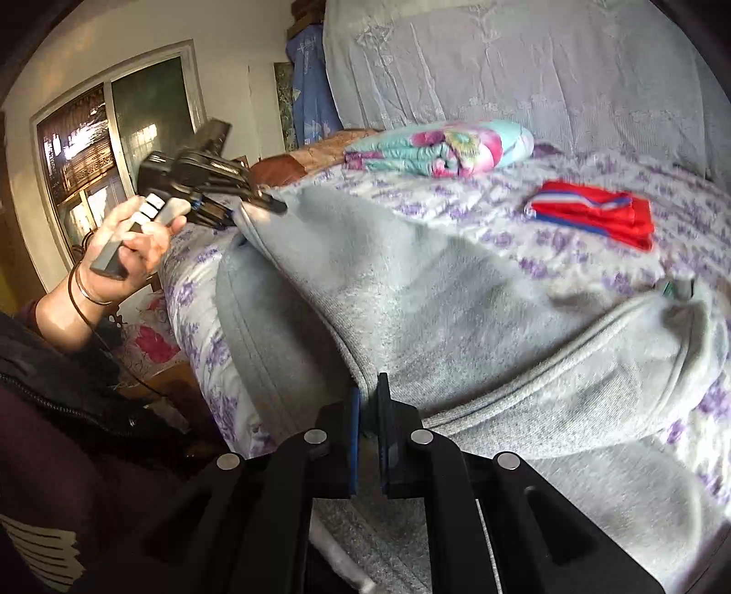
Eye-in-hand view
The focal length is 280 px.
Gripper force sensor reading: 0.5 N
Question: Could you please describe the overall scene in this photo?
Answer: The photo shows a bedroom where a piece of fabric is being handled on a bed with a patterned sheet. A gripper reaches in from the bottom edge, while a person's hand holds another device on the left. Some folded items lie further back on the bed, and there is a window in the background.

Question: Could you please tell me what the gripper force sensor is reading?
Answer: 0.5 N

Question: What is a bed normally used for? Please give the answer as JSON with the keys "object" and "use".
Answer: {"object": "bed", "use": "sleeping or resting on"}

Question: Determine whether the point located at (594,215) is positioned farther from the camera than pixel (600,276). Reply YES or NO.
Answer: YES

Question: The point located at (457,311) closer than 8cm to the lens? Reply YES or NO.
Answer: NO

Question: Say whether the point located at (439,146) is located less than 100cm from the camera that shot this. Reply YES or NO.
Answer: YES

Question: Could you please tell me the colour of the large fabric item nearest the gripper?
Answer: The large fabric item is grey.

